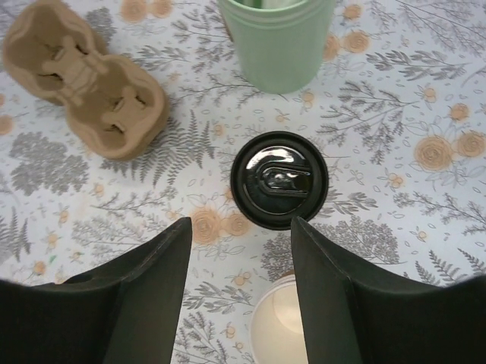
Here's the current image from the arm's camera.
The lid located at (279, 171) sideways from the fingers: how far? 3.2 cm right
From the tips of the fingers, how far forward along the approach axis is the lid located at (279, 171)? about 9.4 cm
